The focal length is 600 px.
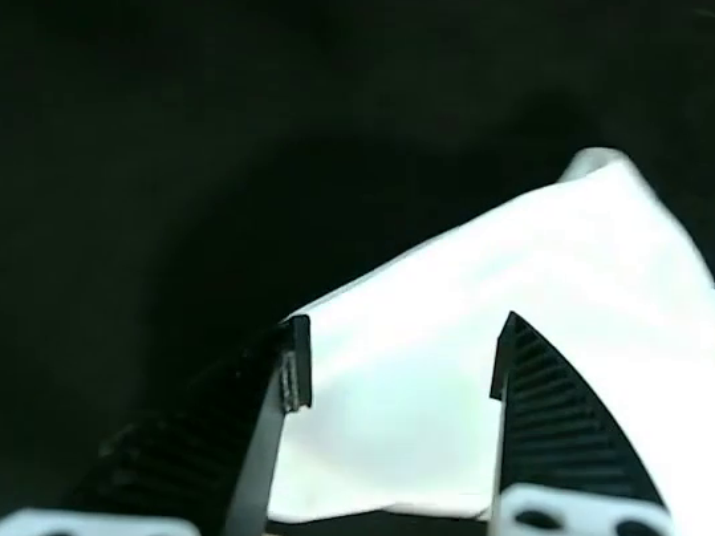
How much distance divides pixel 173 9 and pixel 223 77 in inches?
0.85

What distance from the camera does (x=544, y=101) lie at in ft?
0.580

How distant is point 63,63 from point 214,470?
13.8 centimetres

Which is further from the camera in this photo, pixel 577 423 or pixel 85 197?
pixel 85 197

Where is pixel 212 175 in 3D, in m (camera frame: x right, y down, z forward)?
(-0.045, -0.029, 0.187)

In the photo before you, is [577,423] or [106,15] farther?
[106,15]

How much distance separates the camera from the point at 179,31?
16.9cm

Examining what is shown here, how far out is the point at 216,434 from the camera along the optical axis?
9.7 centimetres

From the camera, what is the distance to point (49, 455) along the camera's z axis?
0.779 ft

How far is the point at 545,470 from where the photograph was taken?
0.287 ft

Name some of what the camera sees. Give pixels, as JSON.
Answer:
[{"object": "white shirt", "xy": [479, 341]}]

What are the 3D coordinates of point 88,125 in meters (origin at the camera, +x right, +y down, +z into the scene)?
(-0.080, -0.043, 0.182)

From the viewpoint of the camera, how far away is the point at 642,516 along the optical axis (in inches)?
3.07

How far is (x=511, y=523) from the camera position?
0.250 feet

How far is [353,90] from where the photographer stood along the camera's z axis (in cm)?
17.6

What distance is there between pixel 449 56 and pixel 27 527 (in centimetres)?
15.0

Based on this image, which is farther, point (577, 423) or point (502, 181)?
point (502, 181)

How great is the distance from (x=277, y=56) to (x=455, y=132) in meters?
0.057
